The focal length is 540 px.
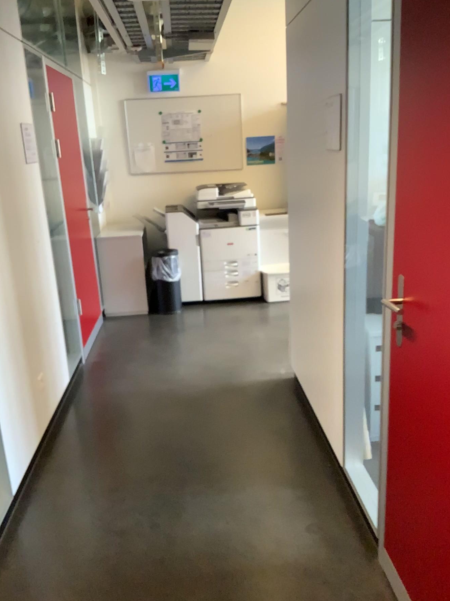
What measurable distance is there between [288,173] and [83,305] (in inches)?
81.3

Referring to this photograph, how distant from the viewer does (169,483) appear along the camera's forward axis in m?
2.60

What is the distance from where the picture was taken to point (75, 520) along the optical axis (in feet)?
7.76

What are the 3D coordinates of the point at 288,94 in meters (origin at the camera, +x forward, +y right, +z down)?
(2.66, 0.31, -1.01)

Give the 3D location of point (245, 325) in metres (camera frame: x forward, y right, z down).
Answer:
(4.70, 0.17, 0.22)

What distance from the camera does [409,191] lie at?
1468mm

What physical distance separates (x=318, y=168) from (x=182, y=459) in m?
1.62

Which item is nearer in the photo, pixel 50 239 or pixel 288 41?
pixel 288 41

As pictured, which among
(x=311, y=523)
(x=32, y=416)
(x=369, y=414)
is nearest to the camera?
(x=369, y=414)

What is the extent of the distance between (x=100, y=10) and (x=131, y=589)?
9.95 feet

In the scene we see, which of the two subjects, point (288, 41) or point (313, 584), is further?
point (288, 41)

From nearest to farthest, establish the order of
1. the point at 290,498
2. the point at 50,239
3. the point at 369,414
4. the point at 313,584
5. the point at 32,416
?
the point at 313,584 < the point at 369,414 < the point at 290,498 < the point at 32,416 < the point at 50,239

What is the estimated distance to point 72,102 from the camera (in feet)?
14.3

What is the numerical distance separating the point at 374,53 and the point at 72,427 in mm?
2464

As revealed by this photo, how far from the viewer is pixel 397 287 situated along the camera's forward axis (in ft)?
5.32

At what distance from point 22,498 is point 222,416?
45.6 inches

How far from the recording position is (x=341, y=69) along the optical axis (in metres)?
2.20

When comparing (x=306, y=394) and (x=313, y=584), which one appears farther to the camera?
(x=306, y=394)

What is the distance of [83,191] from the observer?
4.38m

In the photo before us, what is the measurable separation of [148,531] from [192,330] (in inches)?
96.8

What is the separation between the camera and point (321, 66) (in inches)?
97.2

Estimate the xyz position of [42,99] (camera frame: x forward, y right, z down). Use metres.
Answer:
(3.26, -1.10, -1.21)

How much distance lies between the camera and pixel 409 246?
1510mm
